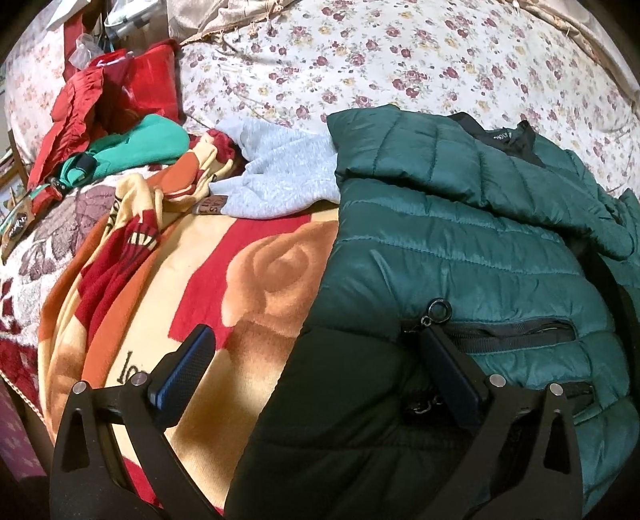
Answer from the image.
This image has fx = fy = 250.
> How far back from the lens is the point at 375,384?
The camera is 7.7 cm from the point at 375,384.
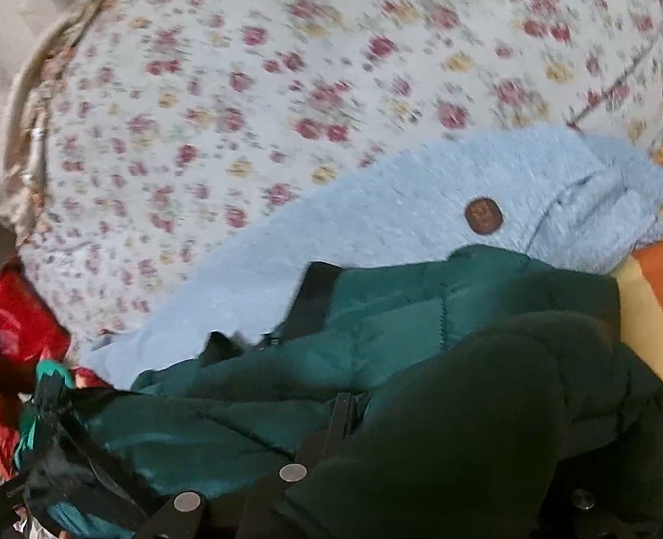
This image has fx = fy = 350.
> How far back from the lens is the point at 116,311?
The camera is 53.2 cm from the point at 116,311.
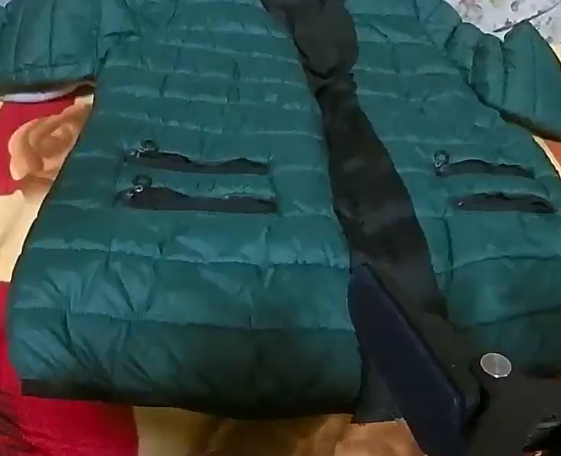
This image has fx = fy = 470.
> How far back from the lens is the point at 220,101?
The camera is 42.4 cm from the point at 220,101.
